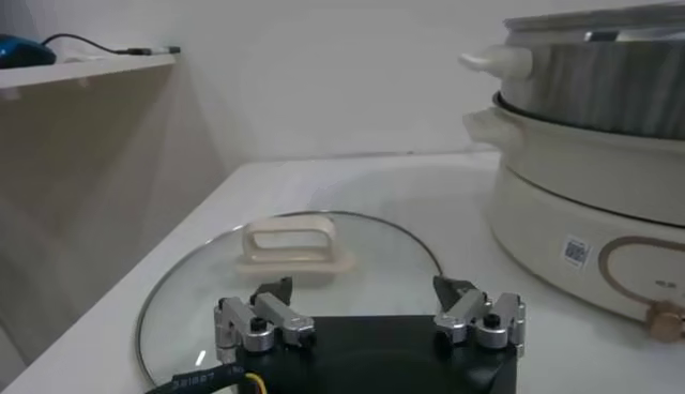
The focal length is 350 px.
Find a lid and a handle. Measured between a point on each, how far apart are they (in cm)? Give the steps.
Lid: at (381, 285), depth ≈ 33.4 cm
Handle: at (505, 60), depth ≈ 28.0 cm
Offset across the image ≈ 21.4 cm
Depth offset = 33.4 - 28.0 = 5.4 cm
Total distance = √(offset across the image² + depth offset²) = √(21.4² + 5.4²) = 22.1 cm
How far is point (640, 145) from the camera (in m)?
0.22
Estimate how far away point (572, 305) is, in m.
0.29
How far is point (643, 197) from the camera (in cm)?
23.2
